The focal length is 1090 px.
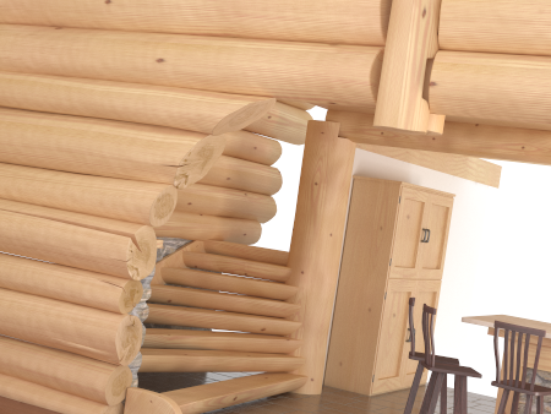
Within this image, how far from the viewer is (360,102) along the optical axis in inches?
313

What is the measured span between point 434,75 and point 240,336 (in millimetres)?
4416

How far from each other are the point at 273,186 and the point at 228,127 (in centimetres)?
470

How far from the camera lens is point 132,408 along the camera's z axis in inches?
350

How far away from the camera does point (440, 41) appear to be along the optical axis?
767 centimetres

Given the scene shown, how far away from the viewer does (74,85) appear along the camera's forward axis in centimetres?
911

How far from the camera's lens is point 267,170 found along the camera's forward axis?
42.9ft

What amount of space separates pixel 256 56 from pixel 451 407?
558 centimetres

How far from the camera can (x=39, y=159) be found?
30.6 feet

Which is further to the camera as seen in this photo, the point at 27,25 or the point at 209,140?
the point at 27,25

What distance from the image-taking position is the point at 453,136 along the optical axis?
10975 mm

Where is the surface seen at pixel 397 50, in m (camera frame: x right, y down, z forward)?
(0.85, -1.09, 7.63)

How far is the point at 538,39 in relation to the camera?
732 centimetres

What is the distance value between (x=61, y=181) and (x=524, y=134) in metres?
4.52

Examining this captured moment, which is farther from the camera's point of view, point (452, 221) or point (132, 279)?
point (452, 221)

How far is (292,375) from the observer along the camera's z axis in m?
11.4

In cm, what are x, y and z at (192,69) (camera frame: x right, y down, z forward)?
(-65, -108, 852)

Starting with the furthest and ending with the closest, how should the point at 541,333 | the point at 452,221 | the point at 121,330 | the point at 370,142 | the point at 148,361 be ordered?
the point at 452,221 → the point at 370,142 → the point at 148,361 → the point at 121,330 → the point at 541,333

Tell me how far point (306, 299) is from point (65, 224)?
3.45 metres

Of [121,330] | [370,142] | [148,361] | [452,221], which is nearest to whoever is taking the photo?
[121,330]

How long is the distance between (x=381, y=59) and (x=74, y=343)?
11.2 ft

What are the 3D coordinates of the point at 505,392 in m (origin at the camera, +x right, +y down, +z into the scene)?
(1.74, 1.41, 8.32)
